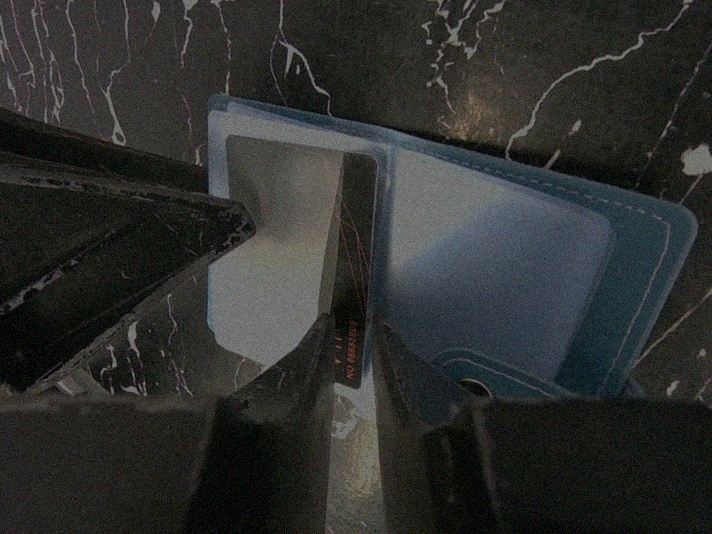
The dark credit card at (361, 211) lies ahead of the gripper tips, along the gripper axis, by 1.7cm.
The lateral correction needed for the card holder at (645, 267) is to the right.
